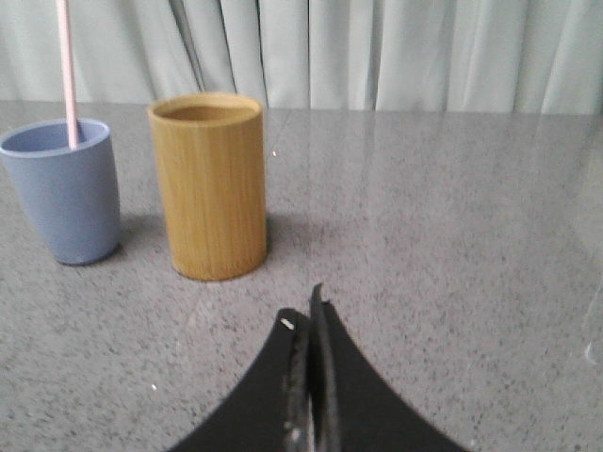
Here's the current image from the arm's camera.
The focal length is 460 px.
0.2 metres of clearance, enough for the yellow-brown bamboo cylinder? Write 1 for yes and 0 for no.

1

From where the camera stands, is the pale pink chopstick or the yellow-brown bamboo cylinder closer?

the yellow-brown bamboo cylinder

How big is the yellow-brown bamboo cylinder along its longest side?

approx. 0.15 metres

